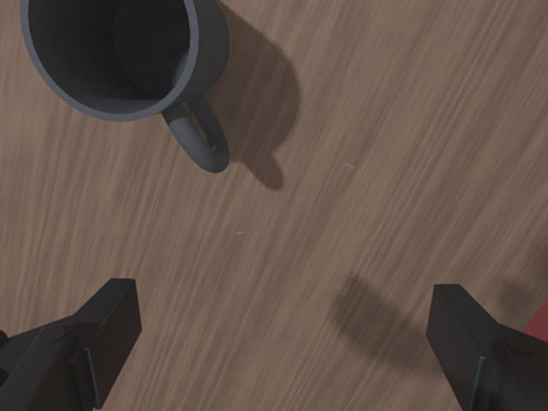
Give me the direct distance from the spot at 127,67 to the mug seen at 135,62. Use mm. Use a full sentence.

A string stretched from the spot at 127,67 to the mug seen at 135,62 would measure 5 mm.

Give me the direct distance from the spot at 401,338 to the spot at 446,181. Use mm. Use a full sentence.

A string stretched from the spot at 401,338 to the spot at 446,181 would measure 113 mm.

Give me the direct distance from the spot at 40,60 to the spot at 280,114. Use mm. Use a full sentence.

A string stretched from the spot at 40,60 to the spot at 280,114 would measure 120 mm.

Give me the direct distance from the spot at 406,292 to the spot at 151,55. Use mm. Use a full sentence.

A string stretched from the spot at 406,292 to the spot at 151,55 would measure 212 mm.

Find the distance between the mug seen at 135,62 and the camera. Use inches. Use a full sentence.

The camera sees the mug seen at 135,62 at a depth of 8.7 in.

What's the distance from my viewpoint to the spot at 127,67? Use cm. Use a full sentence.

Along the camera's viewing axis, the spot at 127,67 is 22.2 cm out.

